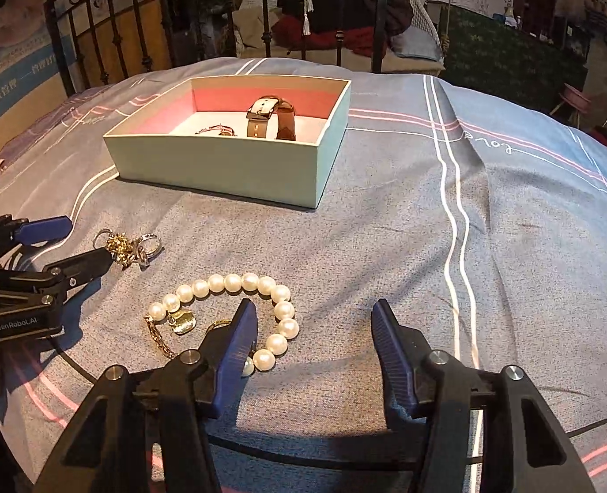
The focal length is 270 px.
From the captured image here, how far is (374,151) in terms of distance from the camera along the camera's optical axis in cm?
22.7

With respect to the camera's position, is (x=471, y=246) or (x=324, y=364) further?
(x=471, y=246)

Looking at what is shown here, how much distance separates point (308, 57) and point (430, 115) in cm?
107.0

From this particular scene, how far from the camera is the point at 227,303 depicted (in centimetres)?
13.4

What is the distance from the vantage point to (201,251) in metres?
0.16

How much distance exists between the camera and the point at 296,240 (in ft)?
0.52

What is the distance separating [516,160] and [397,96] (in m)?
0.18

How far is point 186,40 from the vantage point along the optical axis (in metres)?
1.00

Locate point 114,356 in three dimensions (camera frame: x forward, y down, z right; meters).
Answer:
(0.109, 0.059, -0.100)

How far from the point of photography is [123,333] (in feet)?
0.39

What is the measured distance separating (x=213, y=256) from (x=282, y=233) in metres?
0.04

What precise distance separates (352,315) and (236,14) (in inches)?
65.51

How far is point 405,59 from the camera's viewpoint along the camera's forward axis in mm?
1021

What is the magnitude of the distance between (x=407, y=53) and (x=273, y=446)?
1.48m

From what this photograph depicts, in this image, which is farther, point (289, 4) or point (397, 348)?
point (289, 4)

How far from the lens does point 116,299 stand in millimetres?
133

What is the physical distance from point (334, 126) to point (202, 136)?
0.309 ft

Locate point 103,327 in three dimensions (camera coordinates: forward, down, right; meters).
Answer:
(0.120, 0.047, -0.115)

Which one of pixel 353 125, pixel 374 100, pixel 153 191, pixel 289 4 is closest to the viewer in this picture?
pixel 153 191

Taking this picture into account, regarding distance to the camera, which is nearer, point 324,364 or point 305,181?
point 324,364

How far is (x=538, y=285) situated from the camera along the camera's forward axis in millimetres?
126

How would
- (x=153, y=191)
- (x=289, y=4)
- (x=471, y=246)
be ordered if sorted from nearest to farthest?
(x=471, y=246)
(x=153, y=191)
(x=289, y=4)

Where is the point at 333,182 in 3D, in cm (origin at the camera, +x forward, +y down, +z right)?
(19.9, -4.8, 2.2)
